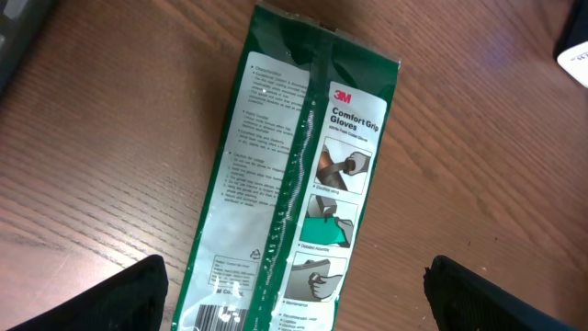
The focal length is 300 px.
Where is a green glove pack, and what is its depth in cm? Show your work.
Location: (315, 85)
Opposite edges: (214, 165), (365, 204)
Apparent span = sqrt((365 - 214)^2 + (204 - 165)^2) = 156 px
Physical span ≈ 13.2 cm
Depth = focal length * physical span / apparent span = 300 * 13.2 / 156 = 25.4 cm
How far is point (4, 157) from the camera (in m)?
0.194
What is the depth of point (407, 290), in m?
0.298
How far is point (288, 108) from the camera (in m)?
0.236
